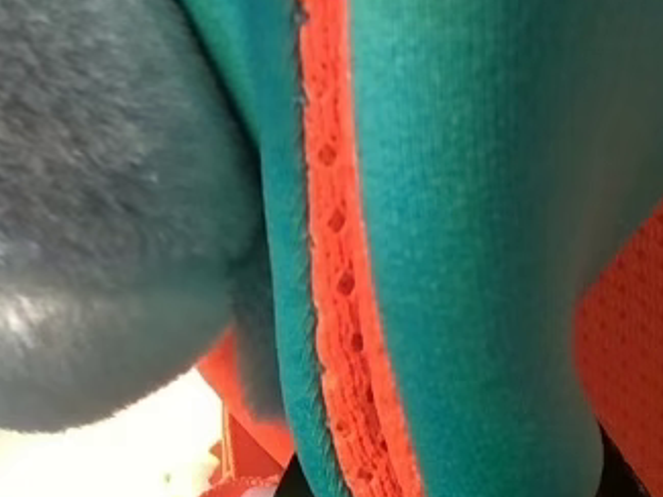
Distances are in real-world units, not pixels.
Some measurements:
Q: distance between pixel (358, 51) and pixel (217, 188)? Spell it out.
Two centimetres
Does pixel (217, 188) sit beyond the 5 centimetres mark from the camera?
Yes
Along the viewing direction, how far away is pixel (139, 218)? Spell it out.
Seven centimetres
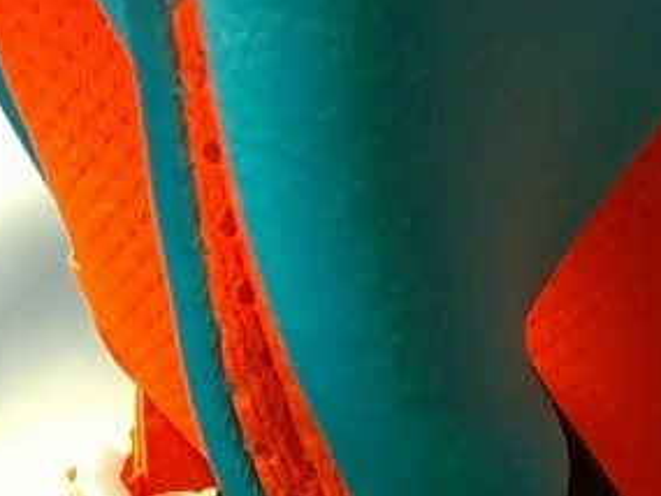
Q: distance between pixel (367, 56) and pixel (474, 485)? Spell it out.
Three centimetres
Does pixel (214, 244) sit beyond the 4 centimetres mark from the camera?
Yes
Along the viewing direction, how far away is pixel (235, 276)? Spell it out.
Six centimetres
